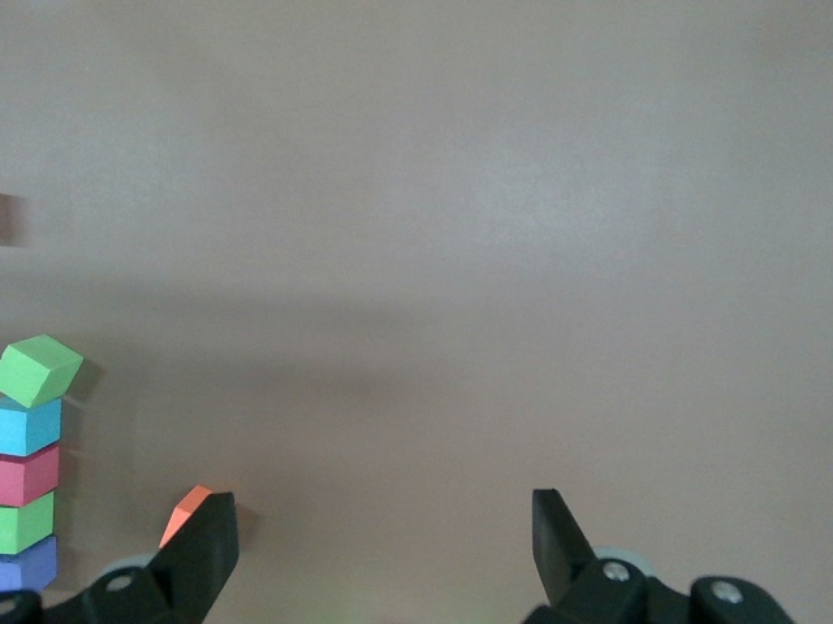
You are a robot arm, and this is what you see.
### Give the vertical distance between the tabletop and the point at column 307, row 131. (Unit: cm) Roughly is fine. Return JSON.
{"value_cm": 0}

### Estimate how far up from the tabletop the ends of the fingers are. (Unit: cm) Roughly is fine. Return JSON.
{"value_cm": 49}

